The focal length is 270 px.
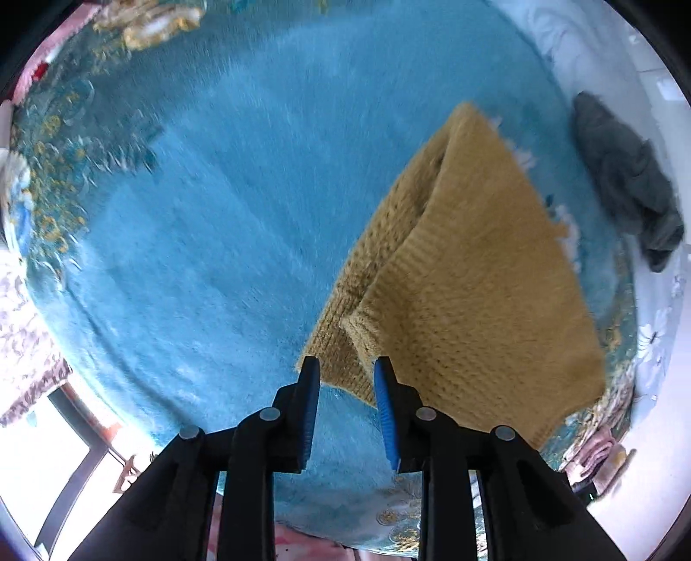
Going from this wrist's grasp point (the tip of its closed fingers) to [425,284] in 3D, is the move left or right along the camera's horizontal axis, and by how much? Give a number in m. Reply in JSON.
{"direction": "right", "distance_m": 0.057}

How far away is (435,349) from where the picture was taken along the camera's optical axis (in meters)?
0.180

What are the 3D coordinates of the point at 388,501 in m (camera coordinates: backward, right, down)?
(-0.248, 0.055, 0.250)

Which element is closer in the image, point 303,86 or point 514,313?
point 303,86

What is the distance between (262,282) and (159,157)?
0.131 m

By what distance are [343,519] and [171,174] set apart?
15.78 inches

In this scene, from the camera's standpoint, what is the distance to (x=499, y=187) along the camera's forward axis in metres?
0.178

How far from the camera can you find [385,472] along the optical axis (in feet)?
0.769

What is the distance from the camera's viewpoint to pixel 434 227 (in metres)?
0.174

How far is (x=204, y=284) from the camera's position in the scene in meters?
0.171

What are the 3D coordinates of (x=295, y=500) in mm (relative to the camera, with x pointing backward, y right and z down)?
(-227, -52, 227)

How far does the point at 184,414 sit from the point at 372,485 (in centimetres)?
20.8

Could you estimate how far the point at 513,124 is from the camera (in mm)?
177

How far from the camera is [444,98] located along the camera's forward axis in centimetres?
16.5

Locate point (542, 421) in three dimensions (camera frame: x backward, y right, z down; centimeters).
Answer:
(-19.9, 21.3, 13.5)

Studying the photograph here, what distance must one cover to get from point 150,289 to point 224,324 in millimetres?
68

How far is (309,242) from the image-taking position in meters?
0.177

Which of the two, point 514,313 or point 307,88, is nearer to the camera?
point 307,88

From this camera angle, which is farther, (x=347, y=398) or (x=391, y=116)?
(x=347, y=398)

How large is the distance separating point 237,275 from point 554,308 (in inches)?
10.72

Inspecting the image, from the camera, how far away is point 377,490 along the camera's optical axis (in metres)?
0.240

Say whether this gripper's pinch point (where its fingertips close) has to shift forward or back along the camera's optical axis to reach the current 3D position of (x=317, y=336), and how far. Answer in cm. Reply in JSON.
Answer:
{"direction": "forward", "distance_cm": 5.1}

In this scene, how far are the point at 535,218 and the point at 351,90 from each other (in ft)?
0.615

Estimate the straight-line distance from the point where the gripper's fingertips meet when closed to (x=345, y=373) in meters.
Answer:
0.060

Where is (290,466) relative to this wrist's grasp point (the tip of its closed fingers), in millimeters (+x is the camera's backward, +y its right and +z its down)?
(65, -15, 16)
